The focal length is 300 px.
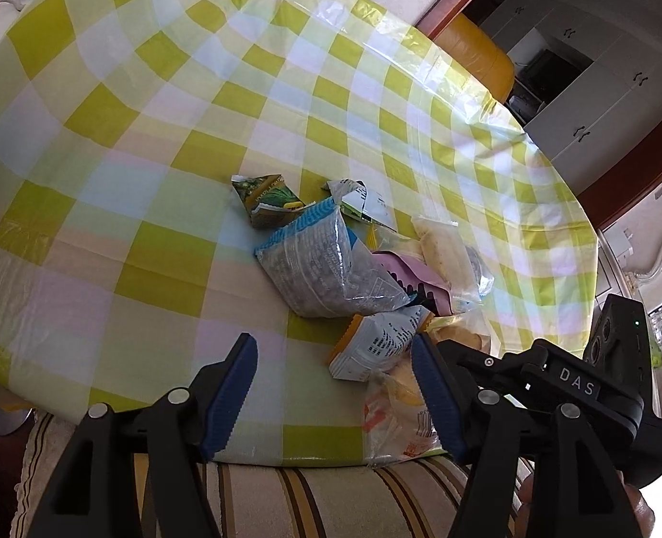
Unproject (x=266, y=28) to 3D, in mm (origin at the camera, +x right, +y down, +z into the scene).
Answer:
(-98, -361, 327)

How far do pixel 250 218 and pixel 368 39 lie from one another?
432 mm

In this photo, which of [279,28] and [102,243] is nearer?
[102,243]

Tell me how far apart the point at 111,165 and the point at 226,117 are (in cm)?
13.0

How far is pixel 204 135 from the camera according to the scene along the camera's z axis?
230 millimetres

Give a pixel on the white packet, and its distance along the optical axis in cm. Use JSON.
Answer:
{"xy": [375, 346], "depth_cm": 16.0}

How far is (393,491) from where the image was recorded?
143 mm

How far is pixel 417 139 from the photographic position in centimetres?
44.8

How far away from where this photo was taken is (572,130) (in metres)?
1.430

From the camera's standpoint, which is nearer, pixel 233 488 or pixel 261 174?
pixel 233 488

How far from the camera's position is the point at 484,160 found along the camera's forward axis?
51.2 cm

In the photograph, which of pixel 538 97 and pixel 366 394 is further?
pixel 538 97

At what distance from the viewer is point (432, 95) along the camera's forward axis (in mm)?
484

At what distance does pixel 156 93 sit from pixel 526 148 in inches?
28.42

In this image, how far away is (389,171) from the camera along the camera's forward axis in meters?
0.362

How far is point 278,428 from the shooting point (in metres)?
0.153

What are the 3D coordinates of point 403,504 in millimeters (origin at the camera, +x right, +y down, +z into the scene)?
(43, 142, 133)

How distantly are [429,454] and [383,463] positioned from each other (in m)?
0.049
